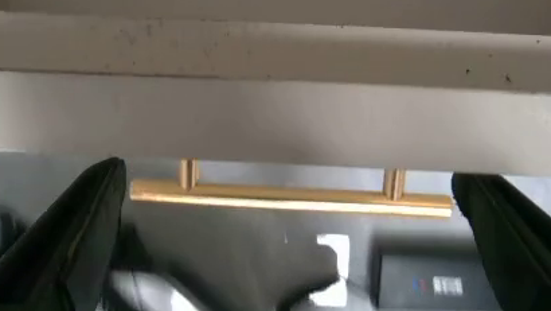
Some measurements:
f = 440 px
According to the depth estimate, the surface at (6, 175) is 66.1 cm from the camera.
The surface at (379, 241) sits 68.7 cm from the camera.
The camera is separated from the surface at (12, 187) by 66.5 cm.
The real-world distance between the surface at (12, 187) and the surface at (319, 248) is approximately 48.6 cm.
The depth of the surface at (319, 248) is 68.8 cm.
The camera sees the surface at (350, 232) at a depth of 68.4 cm.
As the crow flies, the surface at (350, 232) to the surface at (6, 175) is 53.9 cm.
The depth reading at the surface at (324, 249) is 68.8 cm.
